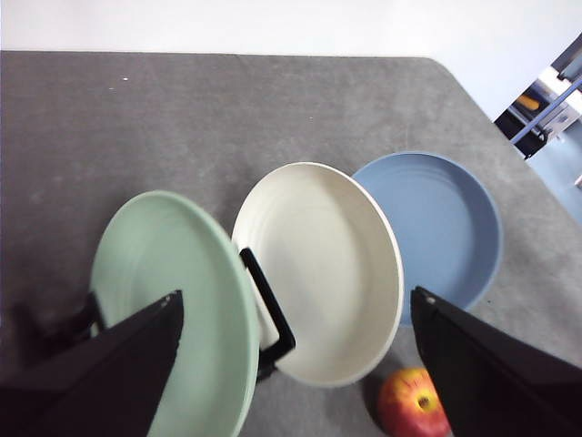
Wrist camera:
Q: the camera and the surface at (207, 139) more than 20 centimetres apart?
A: Yep
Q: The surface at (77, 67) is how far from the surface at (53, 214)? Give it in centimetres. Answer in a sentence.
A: The Euclidean distance from the surface at (53, 214) to the surface at (77, 67) measures 23.6 centimetres.
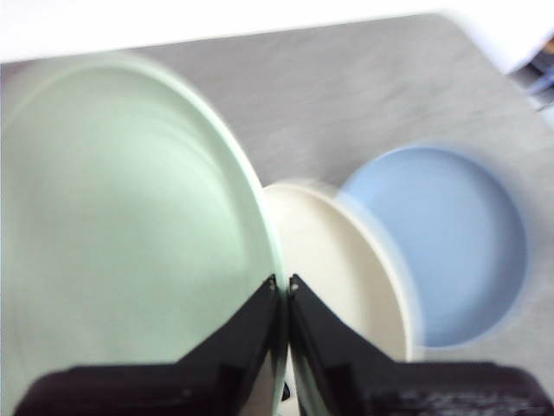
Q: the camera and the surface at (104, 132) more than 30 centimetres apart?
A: Nope
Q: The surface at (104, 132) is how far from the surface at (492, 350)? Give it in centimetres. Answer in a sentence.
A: The Euclidean distance from the surface at (492, 350) to the surface at (104, 132) measures 49.8 centimetres.
